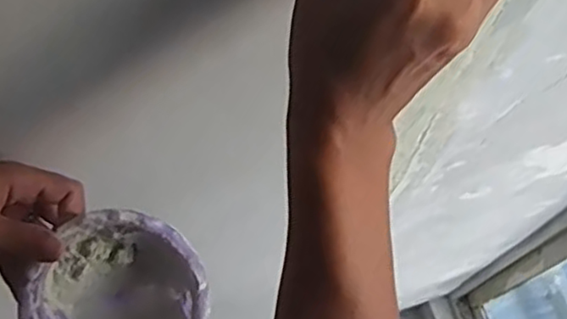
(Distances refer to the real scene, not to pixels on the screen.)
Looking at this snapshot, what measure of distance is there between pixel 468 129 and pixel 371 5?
49.1cm

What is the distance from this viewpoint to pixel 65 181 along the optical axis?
18.12 inches

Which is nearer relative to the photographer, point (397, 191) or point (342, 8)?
point (342, 8)

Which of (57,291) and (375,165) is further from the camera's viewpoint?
(57,291)

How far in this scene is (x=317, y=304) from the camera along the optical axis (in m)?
0.340

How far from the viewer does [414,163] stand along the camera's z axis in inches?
31.28

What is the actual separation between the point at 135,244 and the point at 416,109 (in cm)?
30.1

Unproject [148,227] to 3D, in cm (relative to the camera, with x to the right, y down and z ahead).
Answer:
(-9.4, 4.8, 46.4)

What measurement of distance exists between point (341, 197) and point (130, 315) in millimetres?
251

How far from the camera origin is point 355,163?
0.342 metres

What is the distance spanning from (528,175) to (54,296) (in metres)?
0.817

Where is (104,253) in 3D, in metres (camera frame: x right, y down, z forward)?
(-0.131, 0.069, 0.485)

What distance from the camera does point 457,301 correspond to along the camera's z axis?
7.118ft

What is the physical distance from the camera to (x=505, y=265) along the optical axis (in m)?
1.843

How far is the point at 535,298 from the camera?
1832 mm

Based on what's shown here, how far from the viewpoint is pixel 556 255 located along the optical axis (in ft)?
5.397

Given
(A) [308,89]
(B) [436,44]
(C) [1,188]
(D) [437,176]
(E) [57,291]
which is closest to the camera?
(B) [436,44]

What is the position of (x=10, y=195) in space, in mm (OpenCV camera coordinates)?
(-186, 25, 447)

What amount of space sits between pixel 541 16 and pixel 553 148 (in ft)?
1.574

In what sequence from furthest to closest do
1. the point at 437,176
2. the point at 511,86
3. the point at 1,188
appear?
the point at 437,176
the point at 511,86
the point at 1,188

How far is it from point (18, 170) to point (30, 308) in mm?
96

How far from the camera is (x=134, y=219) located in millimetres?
461

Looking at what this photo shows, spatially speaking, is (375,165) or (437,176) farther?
(437,176)
